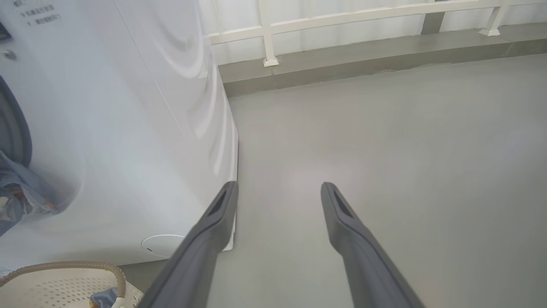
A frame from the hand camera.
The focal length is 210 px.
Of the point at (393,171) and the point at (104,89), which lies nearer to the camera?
The point at (104,89) is closer to the camera.

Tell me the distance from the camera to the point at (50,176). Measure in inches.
Roughly 11.2 in from the viewpoint.

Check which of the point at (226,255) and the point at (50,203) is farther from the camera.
I'd go with the point at (226,255).

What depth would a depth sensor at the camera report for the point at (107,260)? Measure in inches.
Its depth is about 17.4 in.

